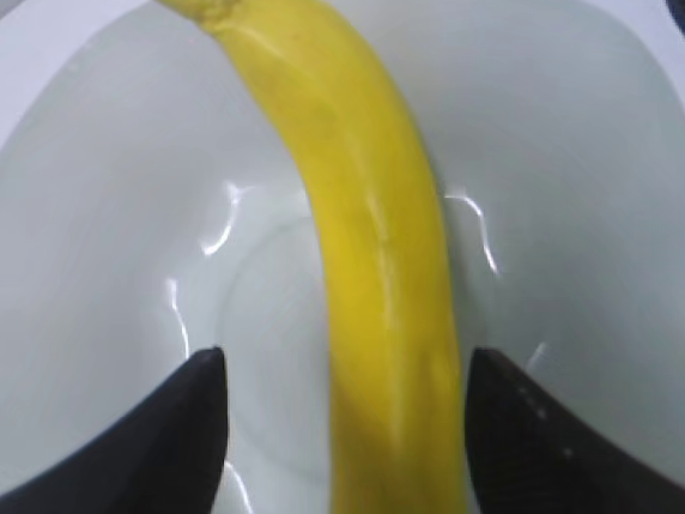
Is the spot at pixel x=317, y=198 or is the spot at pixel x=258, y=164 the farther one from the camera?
Checking the spot at pixel x=317, y=198 against the spot at pixel x=258, y=164, the farther from the camera turns out to be the spot at pixel x=258, y=164.
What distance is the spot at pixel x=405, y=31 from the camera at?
The spot at pixel x=405, y=31 sits 6.3 inches from the camera.
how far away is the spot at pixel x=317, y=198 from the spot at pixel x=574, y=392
Between the spot at pixel x=574, y=392 and the spot at pixel x=317, y=198, the distance is 3.6 inches.
